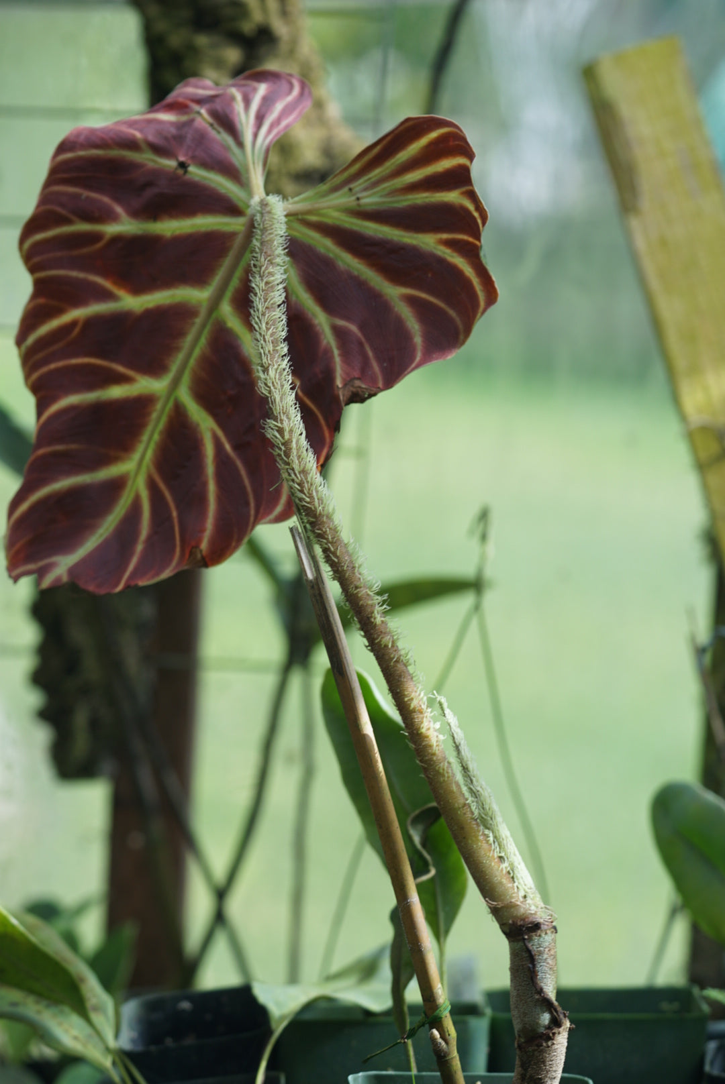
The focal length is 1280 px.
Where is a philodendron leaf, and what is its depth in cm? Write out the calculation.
Location: (189, 322)
Edge pixels: (11, 573), (415, 118)
Apparent span = √((415 - 11)² + (573 - 118)²) = 608 px
Real span ≈ 25.4 cm
Depth = focal length × real span / apparent span = 1280 × 25.4 / 608 = 53.5 cm
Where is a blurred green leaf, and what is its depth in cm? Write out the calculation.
Location: (406, 802)
Edge pixels: (330, 670), (454, 917)
Apparent span = √((454 - 330)² + (917 - 670)²) = 276 px
Real span ≈ 11.3 cm
Depth = focal length × real span / apparent span = 1280 × 11.3 / 276 = 52.4 cm
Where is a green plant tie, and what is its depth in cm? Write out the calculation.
Location: (415, 1029)
Edge pixels: (362, 1064), (450, 1005)
Apparent span = √((450 - 362)² + (1064 - 1005)²) = 106 px
Real span ≈ 3.5 cm
Depth = focal length × real span / apparent span = 1280 × 3.5 / 106 = 42.3 cm
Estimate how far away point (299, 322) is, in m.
0.530
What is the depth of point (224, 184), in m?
0.528
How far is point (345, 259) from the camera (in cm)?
53.2
